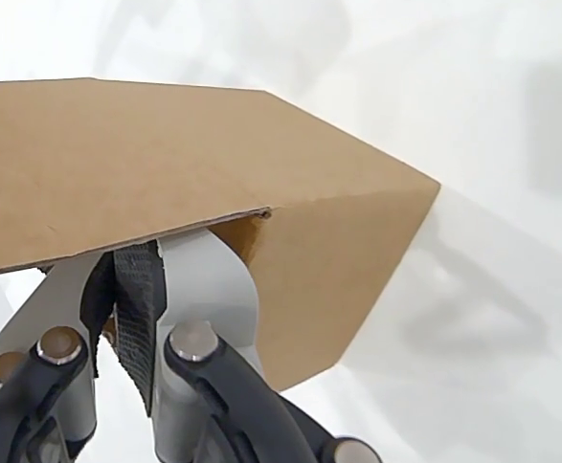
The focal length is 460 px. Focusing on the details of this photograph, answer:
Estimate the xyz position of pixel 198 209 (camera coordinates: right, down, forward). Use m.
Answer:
(-0.018, -0.004, 0.094)

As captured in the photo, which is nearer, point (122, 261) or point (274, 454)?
point (274, 454)

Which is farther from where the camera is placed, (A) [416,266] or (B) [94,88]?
(A) [416,266]

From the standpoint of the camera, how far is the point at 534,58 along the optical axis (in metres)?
0.14

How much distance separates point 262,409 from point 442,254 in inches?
3.96

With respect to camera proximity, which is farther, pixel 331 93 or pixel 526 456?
pixel 331 93

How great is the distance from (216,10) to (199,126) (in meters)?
0.10

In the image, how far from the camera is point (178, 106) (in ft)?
0.46

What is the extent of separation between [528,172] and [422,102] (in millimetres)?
37

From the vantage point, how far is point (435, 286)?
163mm

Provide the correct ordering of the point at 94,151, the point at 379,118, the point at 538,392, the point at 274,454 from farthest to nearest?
1. the point at 379,118
2. the point at 538,392
3. the point at 94,151
4. the point at 274,454

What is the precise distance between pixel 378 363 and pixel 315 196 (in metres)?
0.09

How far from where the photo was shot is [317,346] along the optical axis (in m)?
0.16

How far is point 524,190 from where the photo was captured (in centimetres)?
14.3

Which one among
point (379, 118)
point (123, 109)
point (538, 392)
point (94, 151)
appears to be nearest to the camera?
point (94, 151)

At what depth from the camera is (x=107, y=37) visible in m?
0.27

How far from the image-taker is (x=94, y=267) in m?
0.10

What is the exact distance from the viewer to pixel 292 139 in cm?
14.9

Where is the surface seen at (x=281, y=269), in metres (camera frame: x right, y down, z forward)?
(-0.001, 0.010, 0.121)

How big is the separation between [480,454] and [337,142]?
0.11 m

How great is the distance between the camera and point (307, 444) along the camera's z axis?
74 mm

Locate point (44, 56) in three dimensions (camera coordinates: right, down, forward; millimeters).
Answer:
(-184, -137, 324)
